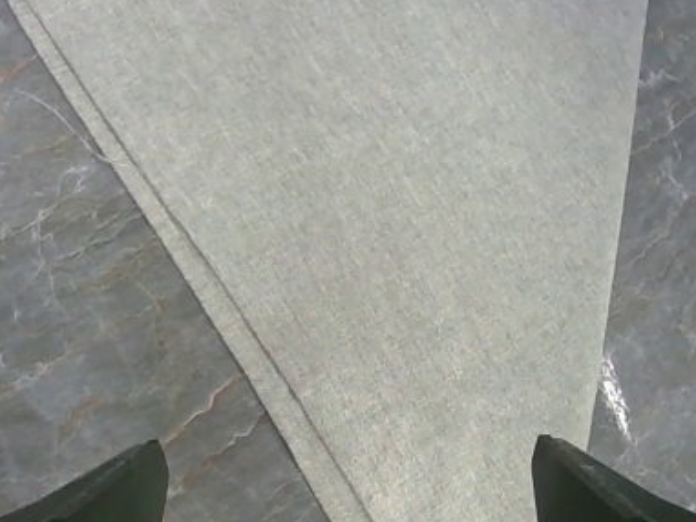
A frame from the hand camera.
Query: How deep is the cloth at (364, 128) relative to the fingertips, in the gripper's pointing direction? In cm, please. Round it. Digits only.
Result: 26
